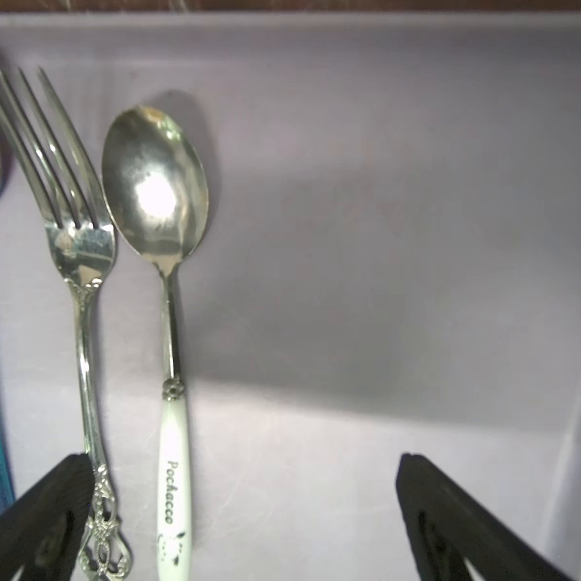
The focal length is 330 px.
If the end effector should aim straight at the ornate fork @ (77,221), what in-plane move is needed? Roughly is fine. 6 cm left and 5 cm up in the gripper's frame.
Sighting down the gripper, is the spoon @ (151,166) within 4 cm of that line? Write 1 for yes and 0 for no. 0
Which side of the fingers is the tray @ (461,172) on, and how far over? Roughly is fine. Around 7 cm right.
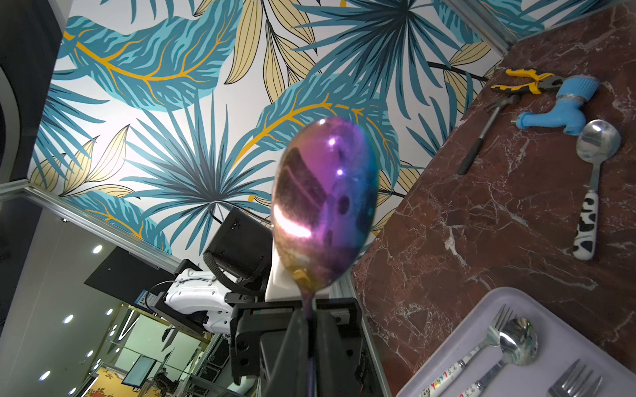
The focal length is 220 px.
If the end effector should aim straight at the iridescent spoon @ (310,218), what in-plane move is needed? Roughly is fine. 0 cm left and 5 cm up in the gripper's frame.
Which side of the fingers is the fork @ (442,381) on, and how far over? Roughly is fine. Around 18 cm right.
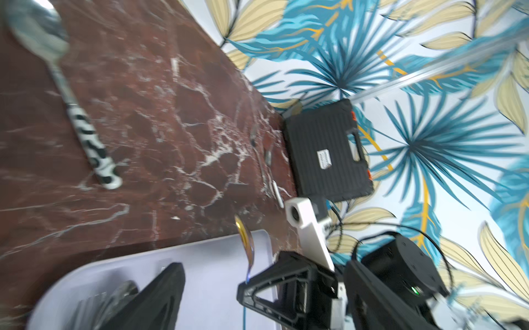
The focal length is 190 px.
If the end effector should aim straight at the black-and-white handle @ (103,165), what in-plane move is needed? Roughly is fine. 16 cm left and 0 cm up in the gripper's frame.
